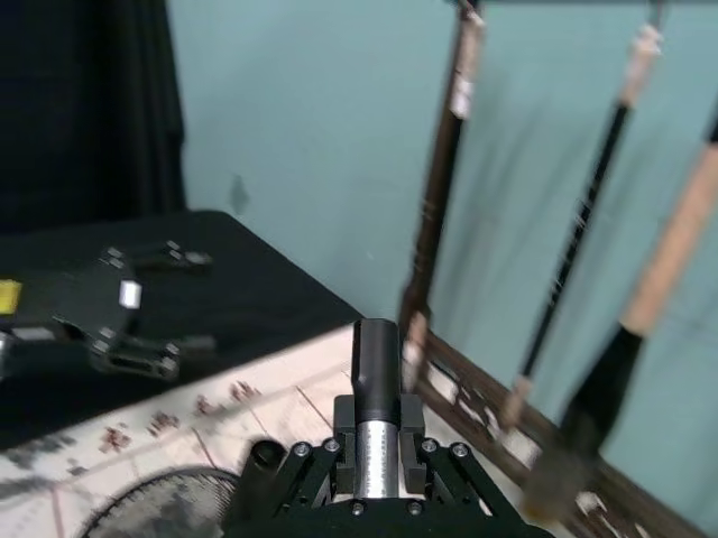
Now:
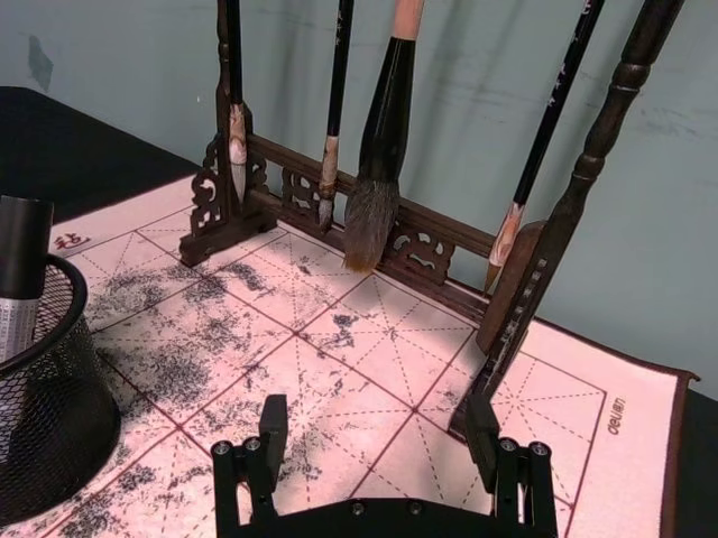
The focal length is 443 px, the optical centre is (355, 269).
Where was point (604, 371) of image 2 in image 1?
out of view
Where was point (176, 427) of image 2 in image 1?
out of view
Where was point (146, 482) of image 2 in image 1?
out of view
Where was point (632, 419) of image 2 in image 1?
out of view
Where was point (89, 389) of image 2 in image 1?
out of view
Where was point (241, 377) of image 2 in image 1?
out of view
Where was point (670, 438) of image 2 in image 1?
out of view
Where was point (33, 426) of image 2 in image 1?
out of view
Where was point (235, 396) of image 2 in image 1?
out of view
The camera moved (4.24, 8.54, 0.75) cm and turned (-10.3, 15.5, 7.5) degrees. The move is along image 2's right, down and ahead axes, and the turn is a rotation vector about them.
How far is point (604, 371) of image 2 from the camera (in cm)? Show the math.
Match in image 1: out of view, so can't triangulate
Depth by eye ≈ 31.3 cm
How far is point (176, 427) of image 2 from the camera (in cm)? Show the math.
Match in image 1: out of view, so can't triangulate
Depth by eye ≈ 24.1 cm
